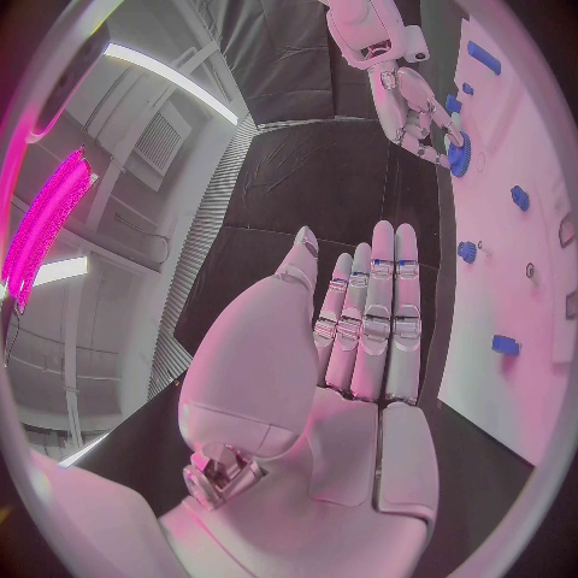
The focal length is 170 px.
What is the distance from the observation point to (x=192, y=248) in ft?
3.775

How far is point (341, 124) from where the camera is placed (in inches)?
33.51

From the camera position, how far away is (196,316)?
0.937m

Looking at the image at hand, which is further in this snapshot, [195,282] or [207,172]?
[207,172]

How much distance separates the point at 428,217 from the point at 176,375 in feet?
5.565

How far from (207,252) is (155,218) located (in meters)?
1.072

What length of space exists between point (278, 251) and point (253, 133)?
3.565ft

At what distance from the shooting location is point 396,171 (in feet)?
2.162

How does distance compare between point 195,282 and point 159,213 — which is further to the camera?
point 159,213

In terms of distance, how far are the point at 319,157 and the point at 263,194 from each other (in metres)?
0.394

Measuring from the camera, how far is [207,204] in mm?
1196

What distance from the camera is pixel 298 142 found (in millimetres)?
935

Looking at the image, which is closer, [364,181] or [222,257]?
[364,181]

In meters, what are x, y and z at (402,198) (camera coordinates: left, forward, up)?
(-0.542, 0.629, 0.363)

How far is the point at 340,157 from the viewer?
795mm

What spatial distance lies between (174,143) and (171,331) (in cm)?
171.0

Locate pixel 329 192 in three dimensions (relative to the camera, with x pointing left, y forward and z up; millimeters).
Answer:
(-199, 773, 414)

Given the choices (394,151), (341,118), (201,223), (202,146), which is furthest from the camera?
(202,146)

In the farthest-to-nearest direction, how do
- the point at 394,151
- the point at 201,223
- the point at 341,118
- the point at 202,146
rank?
the point at 202,146
the point at 201,223
the point at 341,118
the point at 394,151

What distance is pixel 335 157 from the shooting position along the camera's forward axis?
0.806 m

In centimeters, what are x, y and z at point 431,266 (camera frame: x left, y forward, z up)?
(-60.6, 54.2, 8.5)

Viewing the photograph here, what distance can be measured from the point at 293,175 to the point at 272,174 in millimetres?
156

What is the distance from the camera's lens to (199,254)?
3.572 ft
